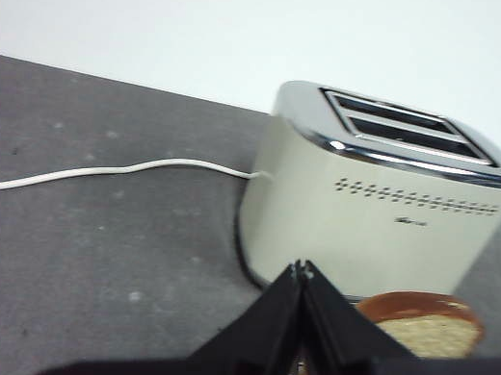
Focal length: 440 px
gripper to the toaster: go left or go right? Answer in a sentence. For alignment with the toaster, the direction of travel is right.
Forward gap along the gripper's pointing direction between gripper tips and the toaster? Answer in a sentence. The remaining forward travel before the fingers are even with the toaster is 23.2 cm.
